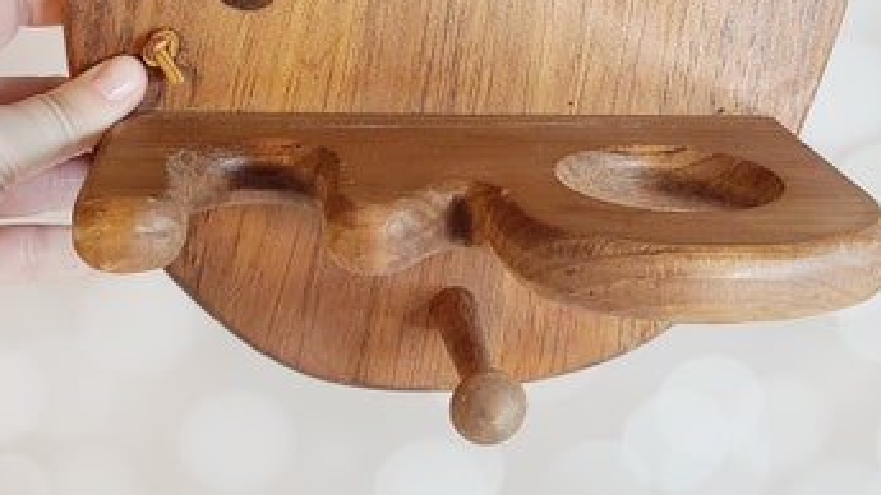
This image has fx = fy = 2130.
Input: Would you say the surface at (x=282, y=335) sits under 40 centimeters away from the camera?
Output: no
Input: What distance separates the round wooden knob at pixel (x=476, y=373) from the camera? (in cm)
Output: 64.6
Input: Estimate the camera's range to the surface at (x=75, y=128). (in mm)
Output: 657
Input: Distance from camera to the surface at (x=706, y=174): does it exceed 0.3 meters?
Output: yes
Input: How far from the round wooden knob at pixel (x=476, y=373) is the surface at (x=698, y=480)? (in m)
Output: 0.282
